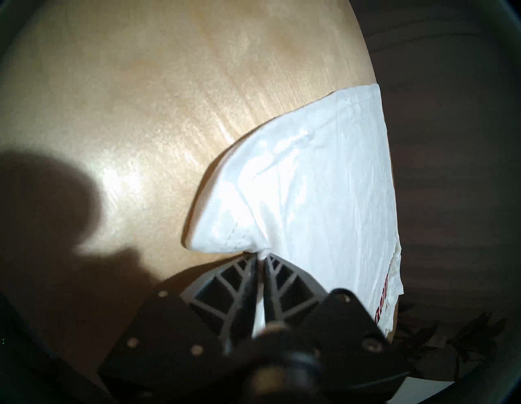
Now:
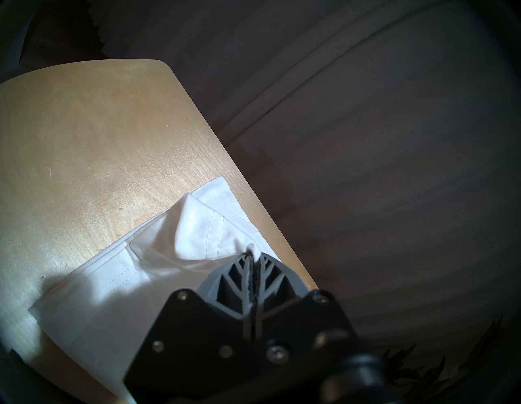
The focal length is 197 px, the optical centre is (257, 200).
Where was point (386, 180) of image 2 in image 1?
[446, 146]
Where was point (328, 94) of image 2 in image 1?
[423, 58]
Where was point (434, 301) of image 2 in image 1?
[444, 267]
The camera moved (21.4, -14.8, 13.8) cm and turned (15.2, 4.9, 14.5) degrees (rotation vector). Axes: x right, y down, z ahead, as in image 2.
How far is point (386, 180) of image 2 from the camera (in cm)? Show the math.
Same point in image 1: (446, 146)
Lens distortion: too large to triangulate
Estimated depth ≈ 71.8 cm
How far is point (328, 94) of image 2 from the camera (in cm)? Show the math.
Same point in image 1: (423, 58)
Lens distortion: too large to triangulate
Estimated depth ≈ 68.5 cm
